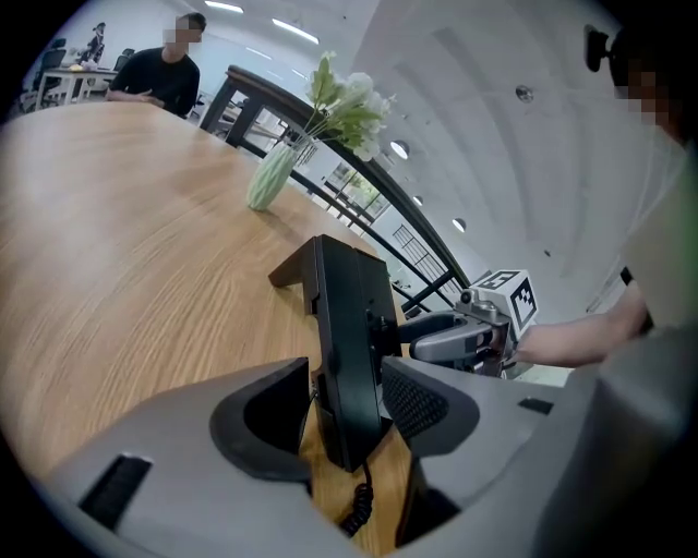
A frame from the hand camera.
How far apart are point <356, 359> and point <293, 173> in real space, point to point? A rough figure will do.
27 in

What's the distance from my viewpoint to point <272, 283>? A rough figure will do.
7 in

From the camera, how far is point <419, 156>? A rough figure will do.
156 in

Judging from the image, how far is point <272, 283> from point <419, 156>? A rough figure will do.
223 in

